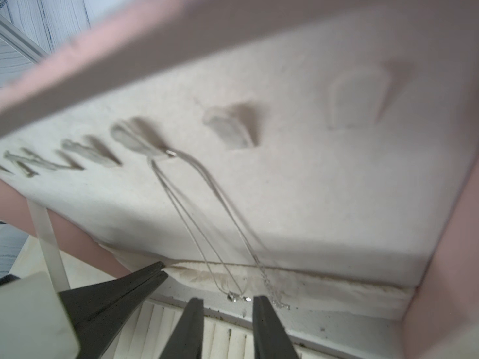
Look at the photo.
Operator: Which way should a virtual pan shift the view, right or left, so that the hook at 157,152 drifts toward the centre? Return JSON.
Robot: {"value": "left"}
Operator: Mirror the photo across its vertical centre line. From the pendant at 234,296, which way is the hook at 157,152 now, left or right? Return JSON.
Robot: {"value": "right"}
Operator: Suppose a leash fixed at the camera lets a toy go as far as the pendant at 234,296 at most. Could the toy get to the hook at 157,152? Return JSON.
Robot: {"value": "yes"}
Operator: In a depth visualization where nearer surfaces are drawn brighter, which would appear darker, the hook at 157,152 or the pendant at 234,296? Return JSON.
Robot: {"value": "the pendant"}
